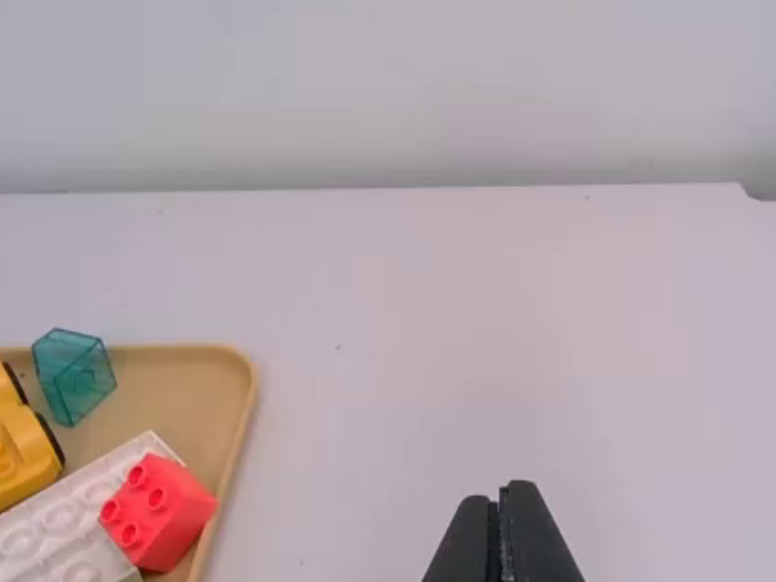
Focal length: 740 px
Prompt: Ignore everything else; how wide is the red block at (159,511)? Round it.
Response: ~4 cm

